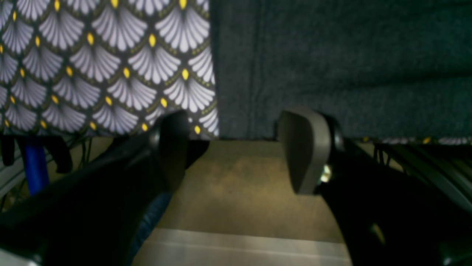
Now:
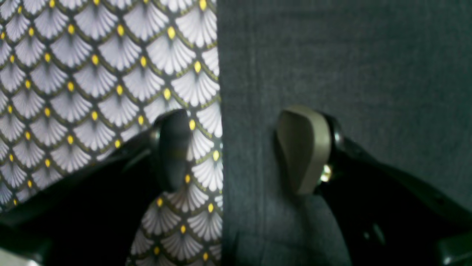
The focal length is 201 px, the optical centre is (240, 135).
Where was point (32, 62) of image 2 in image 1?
out of view
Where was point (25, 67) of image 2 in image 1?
out of view
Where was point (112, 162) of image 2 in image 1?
on the gripper
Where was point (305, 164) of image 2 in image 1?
on the gripper
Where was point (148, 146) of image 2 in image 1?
on the gripper
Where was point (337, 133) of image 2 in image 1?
on the gripper
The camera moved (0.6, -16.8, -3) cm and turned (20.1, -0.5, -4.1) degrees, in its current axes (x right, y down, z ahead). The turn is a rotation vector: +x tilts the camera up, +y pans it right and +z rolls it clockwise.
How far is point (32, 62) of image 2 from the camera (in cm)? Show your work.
In image 1: out of view, so can't triangulate
Depth by eye ≈ 15.4 cm
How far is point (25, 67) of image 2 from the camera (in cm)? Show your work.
In image 1: out of view, so can't triangulate
Depth by eye ≈ 15.5 cm
